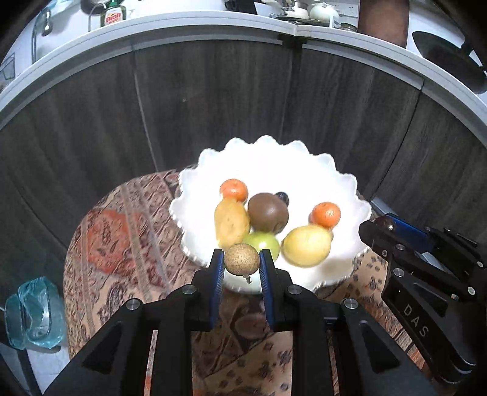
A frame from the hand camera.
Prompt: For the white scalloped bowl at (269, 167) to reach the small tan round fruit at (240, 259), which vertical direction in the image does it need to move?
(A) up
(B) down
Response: B

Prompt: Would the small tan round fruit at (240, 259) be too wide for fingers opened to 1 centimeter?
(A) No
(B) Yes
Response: B

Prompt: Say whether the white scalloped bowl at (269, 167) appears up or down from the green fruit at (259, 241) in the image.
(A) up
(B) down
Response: A

